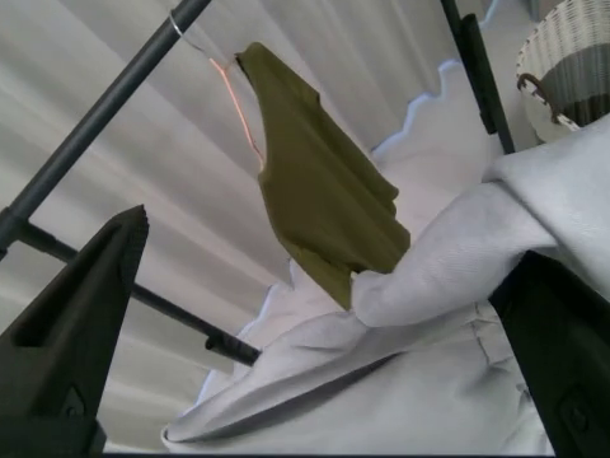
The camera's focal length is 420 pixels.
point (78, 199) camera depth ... 3.5 ft
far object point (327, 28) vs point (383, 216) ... point (327, 28)
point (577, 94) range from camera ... 4.1 ft
